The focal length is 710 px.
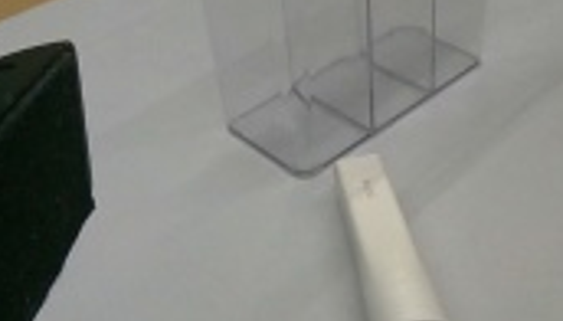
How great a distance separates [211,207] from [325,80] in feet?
0.238

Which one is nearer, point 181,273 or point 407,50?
point 181,273

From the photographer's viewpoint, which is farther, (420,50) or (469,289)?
(420,50)

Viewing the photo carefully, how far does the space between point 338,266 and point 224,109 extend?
0.381 feet

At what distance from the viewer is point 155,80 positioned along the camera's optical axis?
0.388m

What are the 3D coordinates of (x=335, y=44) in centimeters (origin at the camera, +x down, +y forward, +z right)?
(-4.7, 28.1, 2.2)

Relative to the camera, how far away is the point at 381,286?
0.760 ft

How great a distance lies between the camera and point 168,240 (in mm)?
291

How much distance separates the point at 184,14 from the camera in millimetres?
443

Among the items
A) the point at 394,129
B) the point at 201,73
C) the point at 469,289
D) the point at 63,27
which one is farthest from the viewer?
the point at 63,27

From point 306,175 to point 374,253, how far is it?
0.075 meters

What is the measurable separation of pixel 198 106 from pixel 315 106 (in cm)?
9.1

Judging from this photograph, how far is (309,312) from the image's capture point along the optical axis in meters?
0.255

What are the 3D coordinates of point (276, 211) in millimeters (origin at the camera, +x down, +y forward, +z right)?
(21, 297, -2)

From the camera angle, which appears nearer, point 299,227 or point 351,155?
point 299,227

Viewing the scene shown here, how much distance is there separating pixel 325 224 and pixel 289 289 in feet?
0.116

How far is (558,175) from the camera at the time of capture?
0.961ft

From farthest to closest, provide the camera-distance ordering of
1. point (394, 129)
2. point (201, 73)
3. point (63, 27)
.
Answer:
point (63, 27)
point (201, 73)
point (394, 129)

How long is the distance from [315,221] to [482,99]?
0.365 ft

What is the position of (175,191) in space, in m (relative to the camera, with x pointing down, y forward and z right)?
(0.013, 0.315, -0.046)

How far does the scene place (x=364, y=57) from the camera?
11.68 inches

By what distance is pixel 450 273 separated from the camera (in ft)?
0.856

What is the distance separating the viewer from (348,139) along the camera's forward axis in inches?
12.47
